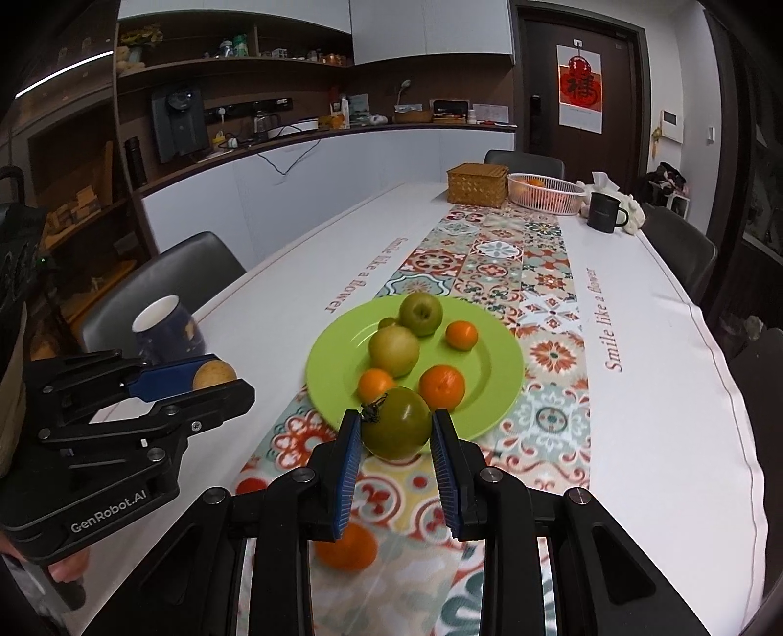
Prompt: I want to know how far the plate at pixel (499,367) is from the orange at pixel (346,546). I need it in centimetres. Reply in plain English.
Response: Measured point to point, the plate at pixel (499,367) and the orange at pixel (346,546) are 21.2 cm apart.

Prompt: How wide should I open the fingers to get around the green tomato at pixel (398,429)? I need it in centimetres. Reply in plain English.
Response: The span of the green tomato at pixel (398,429) from edge to edge is 2.6 cm.

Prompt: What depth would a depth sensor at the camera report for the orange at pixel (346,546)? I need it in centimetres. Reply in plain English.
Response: From the lens, the orange at pixel (346,546) is about 14.9 cm away.

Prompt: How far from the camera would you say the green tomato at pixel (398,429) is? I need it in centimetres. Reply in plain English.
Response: The green tomato at pixel (398,429) is at a depth of 10.3 cm.

